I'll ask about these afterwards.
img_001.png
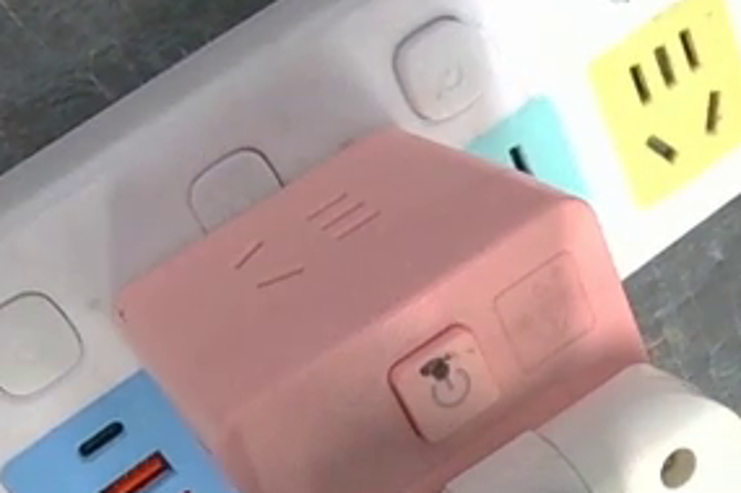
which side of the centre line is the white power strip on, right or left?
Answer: right
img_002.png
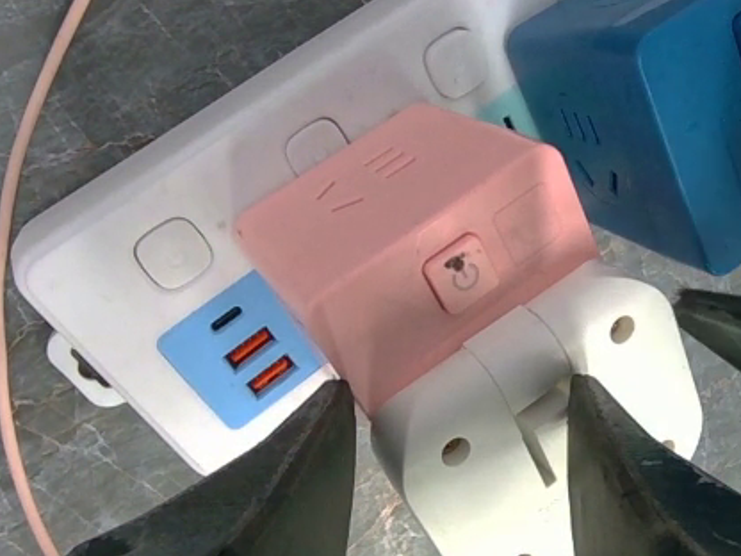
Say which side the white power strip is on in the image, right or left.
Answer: left
